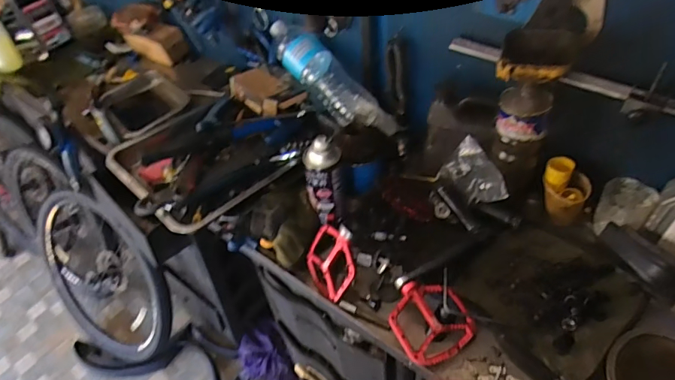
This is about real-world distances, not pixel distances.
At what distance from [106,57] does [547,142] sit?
51.25 inches

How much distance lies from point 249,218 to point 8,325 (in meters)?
1.548

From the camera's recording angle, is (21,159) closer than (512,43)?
No

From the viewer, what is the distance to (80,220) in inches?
65.93

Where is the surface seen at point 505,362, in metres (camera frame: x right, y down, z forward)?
(0.231, 0.237, 0.590)

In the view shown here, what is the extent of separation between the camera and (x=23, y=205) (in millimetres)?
1843

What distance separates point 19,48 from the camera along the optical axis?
146.2cm

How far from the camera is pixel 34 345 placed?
1.635 m

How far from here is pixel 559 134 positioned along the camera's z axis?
70.7 centimetres

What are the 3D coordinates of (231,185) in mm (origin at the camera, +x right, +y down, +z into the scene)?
(-195, -9, 792)

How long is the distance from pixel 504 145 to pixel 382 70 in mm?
297

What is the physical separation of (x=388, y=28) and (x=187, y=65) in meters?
0.777

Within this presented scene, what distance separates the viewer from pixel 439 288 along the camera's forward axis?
0.643 meters

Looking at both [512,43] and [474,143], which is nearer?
[512,43]

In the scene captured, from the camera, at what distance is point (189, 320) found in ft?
5.296

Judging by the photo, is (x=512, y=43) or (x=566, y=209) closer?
(x=512, y=43)

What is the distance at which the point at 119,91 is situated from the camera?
1.134 m

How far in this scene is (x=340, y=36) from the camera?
0.877 metres

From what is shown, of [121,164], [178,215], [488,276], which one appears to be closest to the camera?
[488,276]

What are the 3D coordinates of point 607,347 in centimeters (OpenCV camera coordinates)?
(37.6, 21.9, 59.6)

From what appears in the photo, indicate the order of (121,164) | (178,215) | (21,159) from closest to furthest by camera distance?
(178,215) < (121,164) < (21,159)

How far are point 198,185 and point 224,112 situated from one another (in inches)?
8.50

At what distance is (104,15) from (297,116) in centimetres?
110.4
